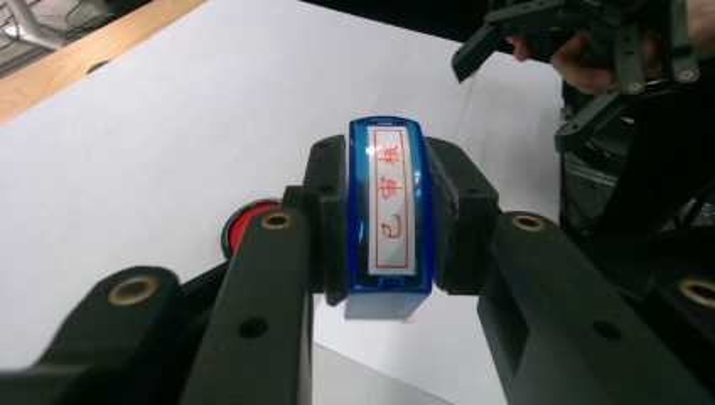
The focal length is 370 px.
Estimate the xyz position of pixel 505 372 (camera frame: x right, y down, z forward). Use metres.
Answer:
(0.030, 0.035, 0.075)

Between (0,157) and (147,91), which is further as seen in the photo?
(147,91)

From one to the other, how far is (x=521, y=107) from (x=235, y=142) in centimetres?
31.9

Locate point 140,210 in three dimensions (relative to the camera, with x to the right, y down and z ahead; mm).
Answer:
(-172, 6, 289)

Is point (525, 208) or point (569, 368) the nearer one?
point (569, 368)

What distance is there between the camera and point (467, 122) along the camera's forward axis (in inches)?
15.53

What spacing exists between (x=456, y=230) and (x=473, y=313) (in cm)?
19.5

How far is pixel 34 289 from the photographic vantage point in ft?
0.79

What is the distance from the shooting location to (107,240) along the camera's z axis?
0.884 ft

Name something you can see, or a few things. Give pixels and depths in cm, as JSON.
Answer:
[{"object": "blue stamp", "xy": [388, 216], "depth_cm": 8.9}]

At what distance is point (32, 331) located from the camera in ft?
0.74

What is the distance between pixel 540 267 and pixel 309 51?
454 mm

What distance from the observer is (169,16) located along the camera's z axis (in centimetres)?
53.6

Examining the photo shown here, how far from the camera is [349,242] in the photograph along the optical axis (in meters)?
0.09

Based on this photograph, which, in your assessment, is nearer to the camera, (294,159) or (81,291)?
(81,291)

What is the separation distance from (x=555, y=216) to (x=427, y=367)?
0.597ft

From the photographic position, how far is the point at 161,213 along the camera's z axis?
288 millimetres

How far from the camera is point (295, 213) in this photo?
0.08 m
